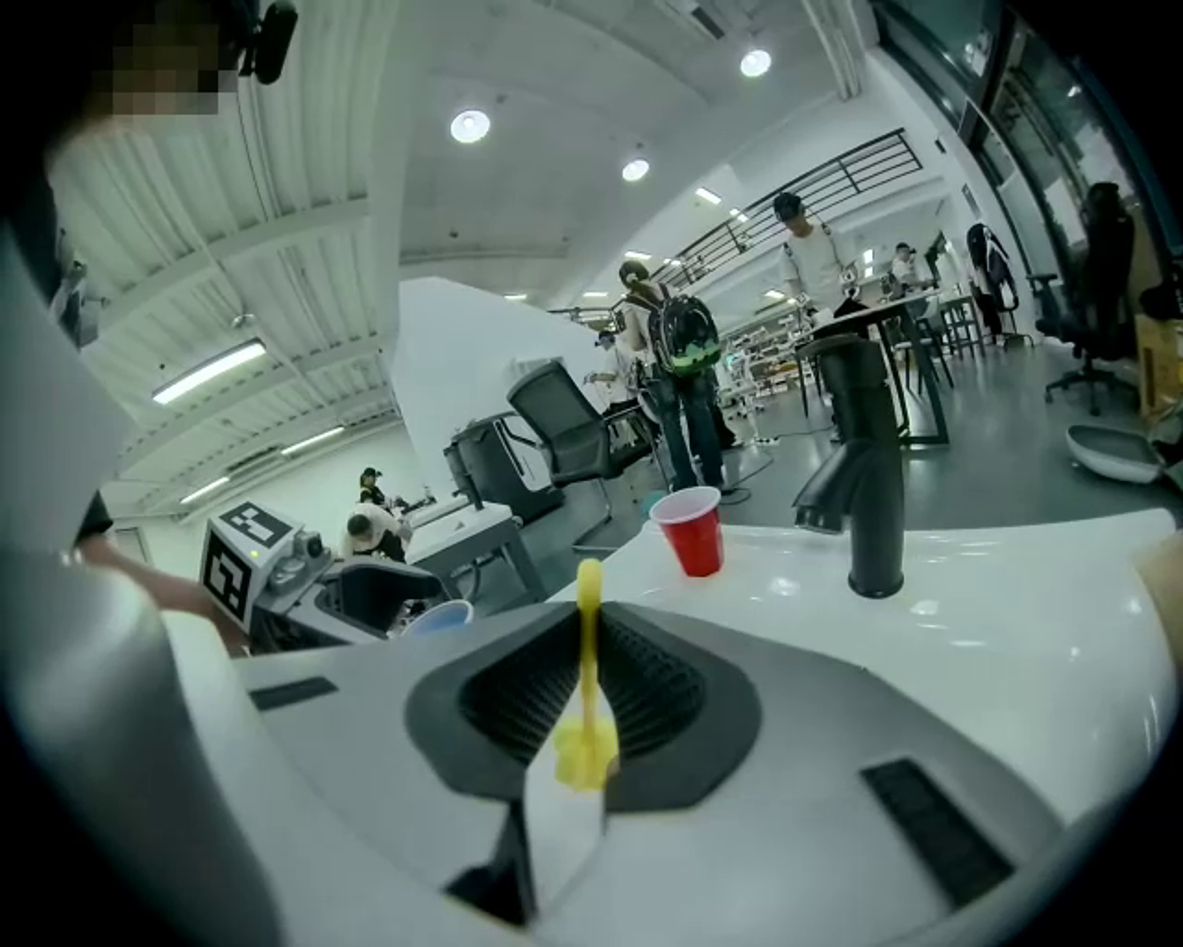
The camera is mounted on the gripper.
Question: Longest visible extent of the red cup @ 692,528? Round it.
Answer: That's around 0.09 meters.

